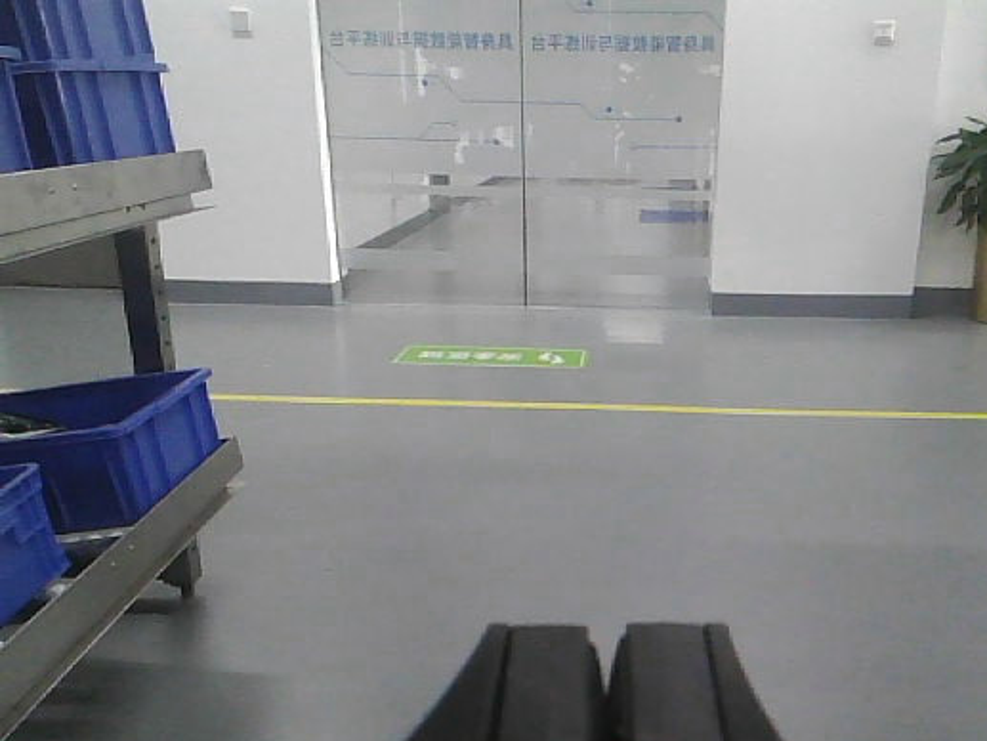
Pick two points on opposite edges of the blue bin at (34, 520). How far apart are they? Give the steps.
True size: about 17.3 cm
Edges: (34, 466), (34, 596)
Size in the image = 596 - 466 = 130 px
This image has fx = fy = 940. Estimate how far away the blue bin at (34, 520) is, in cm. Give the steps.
Distance from the camera = focal length * true size / size in the image = 940 * 17.3 / 130 = 125.1 cm
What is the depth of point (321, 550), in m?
2.14
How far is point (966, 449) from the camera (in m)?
2.77
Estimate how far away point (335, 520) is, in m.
2.29
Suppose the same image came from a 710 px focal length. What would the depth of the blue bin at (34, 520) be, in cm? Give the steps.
Distance from the camera = focal length * true size / size in the image = 710 * 17.3 / 130 = 94.5 cm
